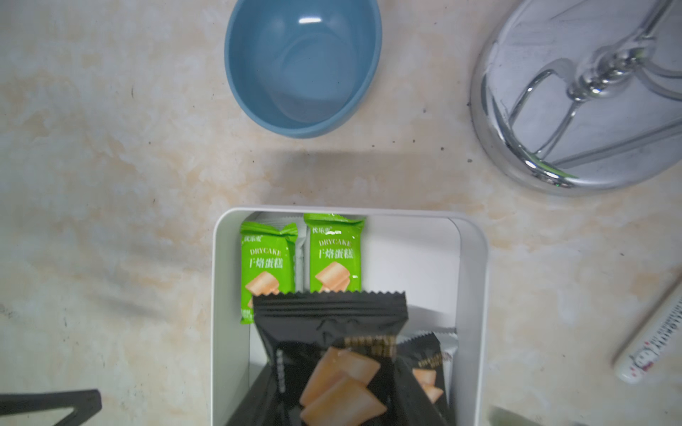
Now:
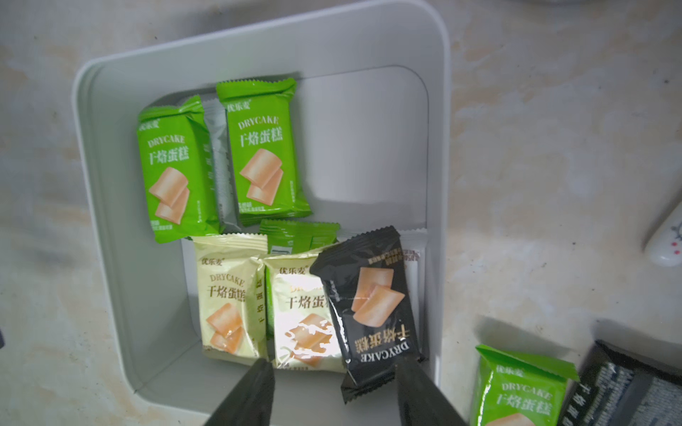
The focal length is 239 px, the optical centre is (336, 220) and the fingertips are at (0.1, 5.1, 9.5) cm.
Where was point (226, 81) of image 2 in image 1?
[312, 212]
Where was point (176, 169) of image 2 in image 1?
[270, 274]
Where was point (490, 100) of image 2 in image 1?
[505, 247]
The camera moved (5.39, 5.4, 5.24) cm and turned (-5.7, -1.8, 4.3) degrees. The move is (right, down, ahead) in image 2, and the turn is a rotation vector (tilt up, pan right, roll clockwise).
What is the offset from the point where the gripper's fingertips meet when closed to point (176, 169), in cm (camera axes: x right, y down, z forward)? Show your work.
Match in image 1: (270, 274)
Lens distortion: small
With the camera's turn undone = (270, 274) rotated by (5.7, 1.8, -4.3) degrees = (282, 254)
Disparity in x = 282 - 176 = 106 px
Pixels from centre = 282 - 336 = -54 px
Depth = (focal length * move right - pixels from centre * move ahead) / disparity = (239 * 5.39 - (-54) * 5.24) / 106 = (1288.21 - (-282.96)) / 106 = 1571.17 / 106 = 14.8 cm
Right of the camera ~ -9.9 cm
Down from the camera ~ -3.0 cm
From the fingertips = (right, down, depth) - fingertips = (-9.9, -3.0, 14.8) - (0.1, 5.1, 9.5) = (-10.0, -8.1, 5.3) cm
Would the fingertips close on that exact spot? no
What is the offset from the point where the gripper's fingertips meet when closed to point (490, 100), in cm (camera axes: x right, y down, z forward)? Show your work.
Match in image 1: (505, 247)
Lens distortion: small, but non-square pixels can throw off triangulation
Depth by eye ~ 13.5 cm
Right of the camera ~ 8.7 cm
Down from the camera ~ -6.4 cm
From the fingertips = (right, down, depth) - fingertips = (8.7, -6.4, 13.5) - (0.1, 5.1, 9.5) = (8.6, -11.5, 4.0) cm
Would the fingertips close on that exact spot? no
